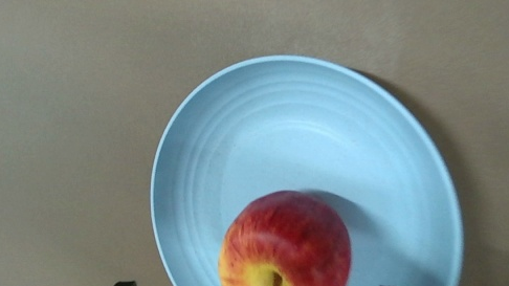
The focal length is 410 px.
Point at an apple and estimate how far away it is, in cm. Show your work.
Location: (284, 258)
Edges: (222, 245), (348, 276)
Size in pixels = √((348 - 222)² + (276 - 245)²) = 130 px
Physical size ≈ 6.7 cm
Depth = focal length · physical size / size in pixels = 410 · 6.7 / 130 = 21.1 cm
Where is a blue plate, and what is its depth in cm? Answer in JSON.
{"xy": [261, 140], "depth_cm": 26.1}
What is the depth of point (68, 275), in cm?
37.7
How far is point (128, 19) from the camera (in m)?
0.301
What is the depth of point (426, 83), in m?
0.219
